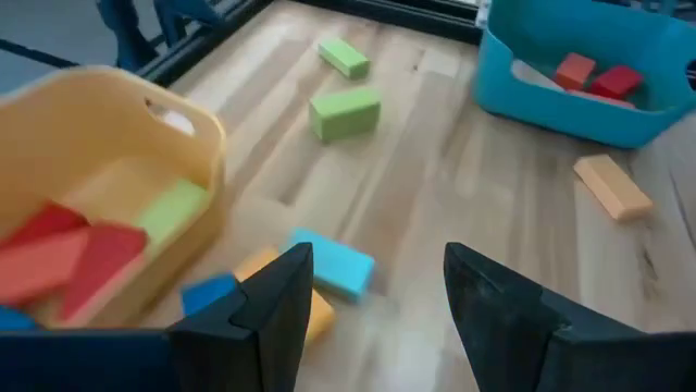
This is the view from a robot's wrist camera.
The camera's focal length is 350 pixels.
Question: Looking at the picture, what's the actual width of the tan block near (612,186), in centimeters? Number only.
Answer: 3.5

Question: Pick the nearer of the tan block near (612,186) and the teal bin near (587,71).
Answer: tan block

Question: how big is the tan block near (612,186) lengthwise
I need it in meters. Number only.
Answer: 0.068

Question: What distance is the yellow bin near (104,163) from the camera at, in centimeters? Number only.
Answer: 27.6

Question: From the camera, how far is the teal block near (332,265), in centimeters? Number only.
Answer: 23.6

